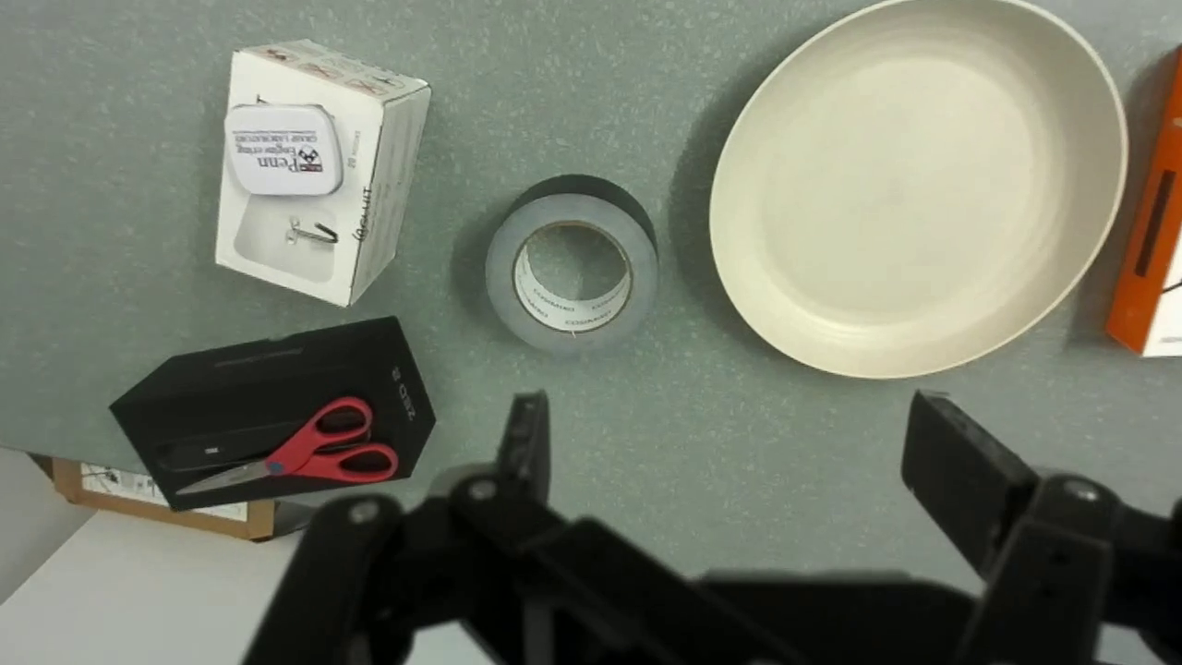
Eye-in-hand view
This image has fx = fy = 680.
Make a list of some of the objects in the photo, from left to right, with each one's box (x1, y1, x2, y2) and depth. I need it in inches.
brown cardboard box: [46, 458, 313, 541], 33.7 in
black box: [110, 317, 436, 510], 19.3 in
red scissors: [177, 396, 397, 494], 19.3 in
white cardboard box: [216, 40, 430, 307], 16.2 in
gray duct tape roll: [486, 175, 658, 354], 19.0 in
beige round plate: [710, 0, 1128, 379], 18.0 in

